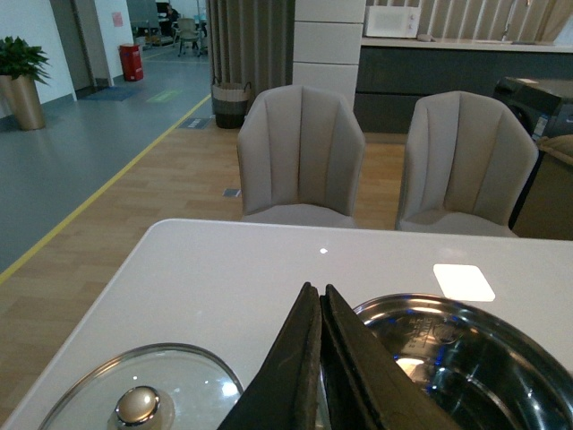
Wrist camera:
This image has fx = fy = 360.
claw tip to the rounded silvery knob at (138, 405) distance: 36.3 cm.
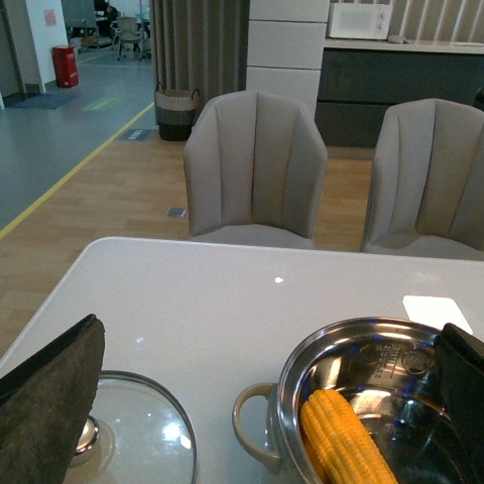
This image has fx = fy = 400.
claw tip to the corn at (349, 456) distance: 27.0 cm.
